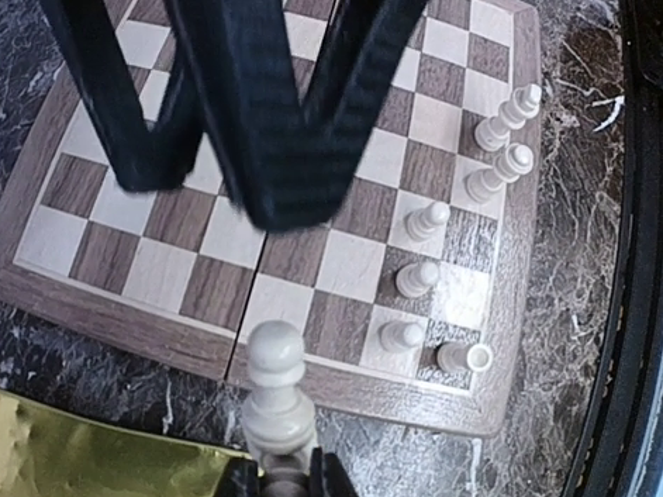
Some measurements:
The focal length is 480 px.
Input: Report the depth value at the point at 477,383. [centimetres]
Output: I'd say 23.4 centimetres.
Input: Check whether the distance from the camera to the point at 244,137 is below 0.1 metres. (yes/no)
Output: Yes
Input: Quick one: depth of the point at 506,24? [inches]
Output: Depth: 11.5 inches.
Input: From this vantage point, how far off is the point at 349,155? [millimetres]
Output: Roughly 73 millimetres.
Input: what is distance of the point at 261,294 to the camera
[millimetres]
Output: Its depth is about 225 millimetres.
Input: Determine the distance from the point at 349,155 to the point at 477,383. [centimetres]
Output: Looks like 19.5 centimetres.
